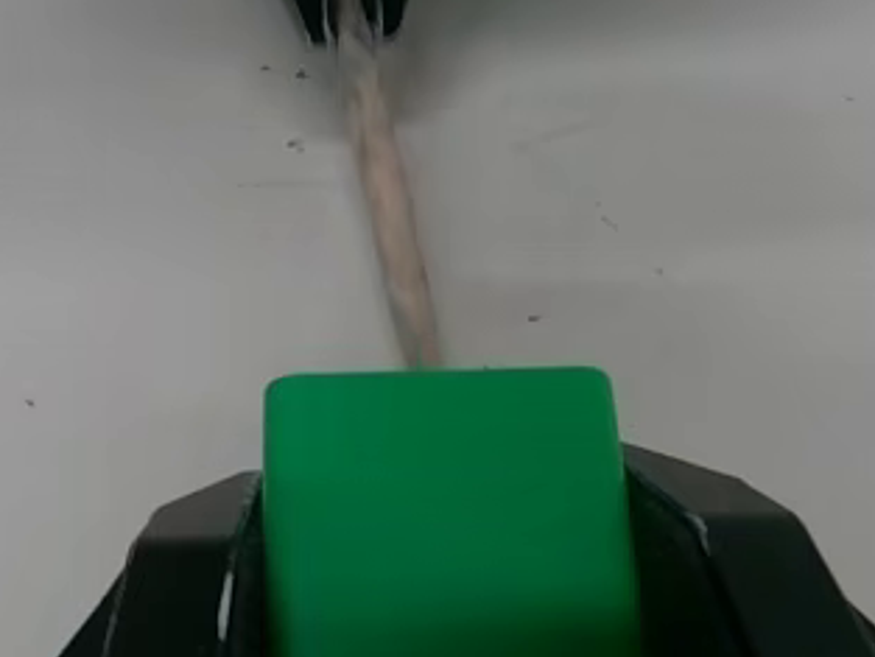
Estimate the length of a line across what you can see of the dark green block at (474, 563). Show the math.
Physical size ~ 2.6 cm
Endpoints: (268, 578), (633, 553)
Size in pixels = sqrt((633 - 268)**2 + (578 - 553)**2) = 366 px
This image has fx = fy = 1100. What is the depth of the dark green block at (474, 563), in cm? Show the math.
Distance = focal length * physical size / size in pixels = 1100 * 2.6 / 366 = 7.8 cm
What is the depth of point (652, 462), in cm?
8.7
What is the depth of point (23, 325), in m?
0.119
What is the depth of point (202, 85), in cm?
13.1
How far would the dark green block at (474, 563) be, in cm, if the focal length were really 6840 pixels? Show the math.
Distance = focal length * physical size / size in pixels = 6840 * 2.6 / 366 = 48.6 cm
